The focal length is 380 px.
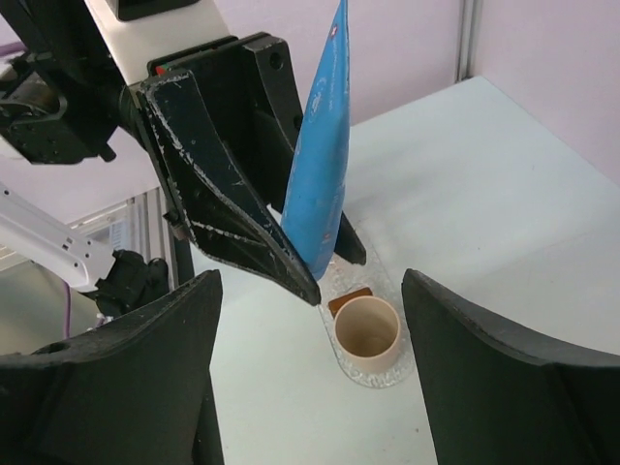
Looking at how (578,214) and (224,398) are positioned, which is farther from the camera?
(578,214)

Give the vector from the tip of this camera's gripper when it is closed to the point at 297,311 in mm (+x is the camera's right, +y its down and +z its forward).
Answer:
(-25, 103, 444)

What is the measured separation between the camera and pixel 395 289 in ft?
1.90

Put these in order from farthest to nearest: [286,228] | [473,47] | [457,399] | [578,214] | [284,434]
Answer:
[473,47], [578,214], [284,434], [286,228], [457,399]

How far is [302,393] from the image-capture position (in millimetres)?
520

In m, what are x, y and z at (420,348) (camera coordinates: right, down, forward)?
(0.035, 0.038, 0.125)

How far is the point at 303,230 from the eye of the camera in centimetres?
16.1

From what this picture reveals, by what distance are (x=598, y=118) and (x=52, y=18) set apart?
70.1 cm

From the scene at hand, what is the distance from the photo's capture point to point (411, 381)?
49.9 centimetres

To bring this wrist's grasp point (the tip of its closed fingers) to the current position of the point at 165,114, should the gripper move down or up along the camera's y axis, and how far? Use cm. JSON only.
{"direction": "up", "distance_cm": 6.7}

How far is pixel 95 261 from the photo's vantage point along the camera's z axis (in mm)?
513

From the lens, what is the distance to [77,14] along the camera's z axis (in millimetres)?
189

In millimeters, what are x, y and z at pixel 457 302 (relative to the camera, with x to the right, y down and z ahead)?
(40, 19, 107)

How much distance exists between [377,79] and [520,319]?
55.4cm

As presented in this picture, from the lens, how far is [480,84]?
31.70 inches

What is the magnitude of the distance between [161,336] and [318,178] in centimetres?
7.1

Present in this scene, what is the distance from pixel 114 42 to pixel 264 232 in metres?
0.10

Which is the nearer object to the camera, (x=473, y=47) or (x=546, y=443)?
(x=546, y=443)

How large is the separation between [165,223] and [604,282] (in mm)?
755

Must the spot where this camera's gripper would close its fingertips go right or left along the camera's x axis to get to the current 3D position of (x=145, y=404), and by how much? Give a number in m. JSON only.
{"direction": "left", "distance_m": 0.036}

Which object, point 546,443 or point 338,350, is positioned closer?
point 546,443

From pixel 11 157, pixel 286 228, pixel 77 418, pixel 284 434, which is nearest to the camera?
pixel 77 418

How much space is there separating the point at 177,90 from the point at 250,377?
47.6cm

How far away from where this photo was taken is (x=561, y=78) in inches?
24.45

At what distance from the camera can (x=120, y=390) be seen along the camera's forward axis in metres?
0.07

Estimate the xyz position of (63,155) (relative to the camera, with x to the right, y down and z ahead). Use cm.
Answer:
(-17.9, -5.7, 26.7)

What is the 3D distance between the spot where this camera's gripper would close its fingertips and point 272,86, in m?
0.10
